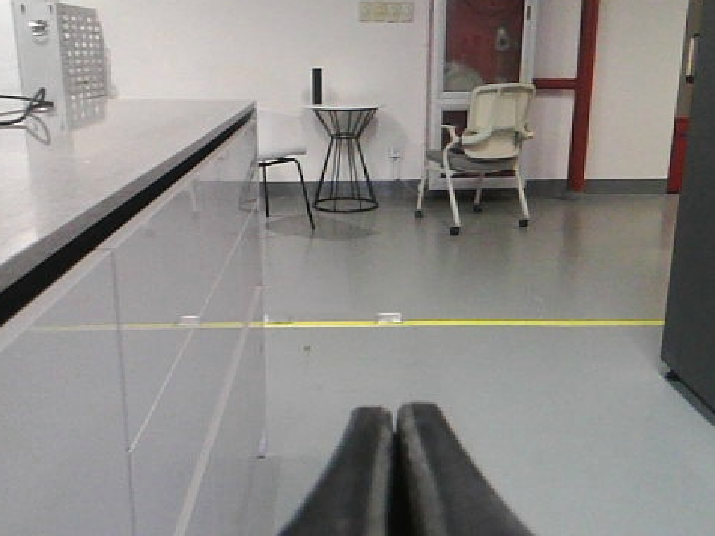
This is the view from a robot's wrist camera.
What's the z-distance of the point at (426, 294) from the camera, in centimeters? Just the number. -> 321.7
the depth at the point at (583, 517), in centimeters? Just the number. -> 168.9
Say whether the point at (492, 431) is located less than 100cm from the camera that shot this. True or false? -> false
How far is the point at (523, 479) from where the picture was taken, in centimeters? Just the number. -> 183.3
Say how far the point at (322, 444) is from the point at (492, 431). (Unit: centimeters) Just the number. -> 47.3
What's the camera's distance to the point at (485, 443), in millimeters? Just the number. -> 1997
